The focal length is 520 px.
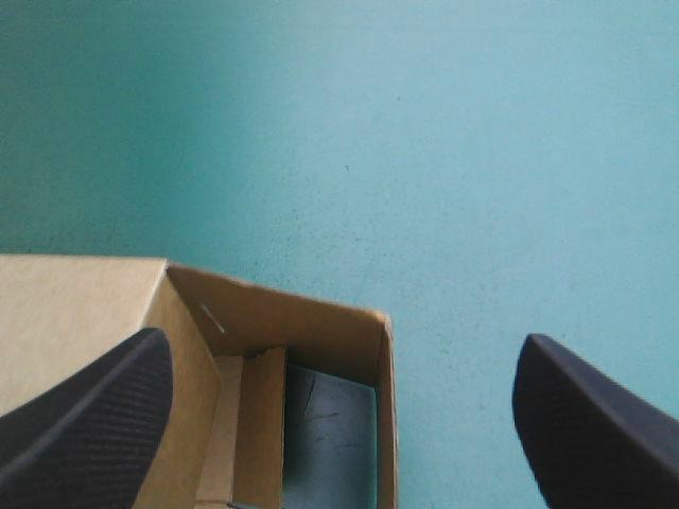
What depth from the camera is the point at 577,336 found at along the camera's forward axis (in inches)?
15.97

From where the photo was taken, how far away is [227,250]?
0.438m

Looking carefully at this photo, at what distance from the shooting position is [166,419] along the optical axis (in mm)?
120

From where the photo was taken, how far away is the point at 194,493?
0.360 meters

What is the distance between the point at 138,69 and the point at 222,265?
0.224 meters

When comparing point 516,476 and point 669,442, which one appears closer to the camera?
point 669,442

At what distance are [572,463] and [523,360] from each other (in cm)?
2.5

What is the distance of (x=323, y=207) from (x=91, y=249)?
0.641 ft

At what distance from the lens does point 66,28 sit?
1.747 feet

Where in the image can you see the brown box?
(81,296)

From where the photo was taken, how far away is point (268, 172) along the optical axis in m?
0.466

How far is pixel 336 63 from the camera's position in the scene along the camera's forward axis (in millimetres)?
512

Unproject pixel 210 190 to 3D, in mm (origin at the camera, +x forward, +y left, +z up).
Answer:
(460, 112, 34)

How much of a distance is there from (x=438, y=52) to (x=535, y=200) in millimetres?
177

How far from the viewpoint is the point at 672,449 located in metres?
0.075

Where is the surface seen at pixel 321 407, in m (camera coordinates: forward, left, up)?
(0.389, 0.012, -0.132)

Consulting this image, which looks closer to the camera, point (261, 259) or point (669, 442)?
point (669, 442)
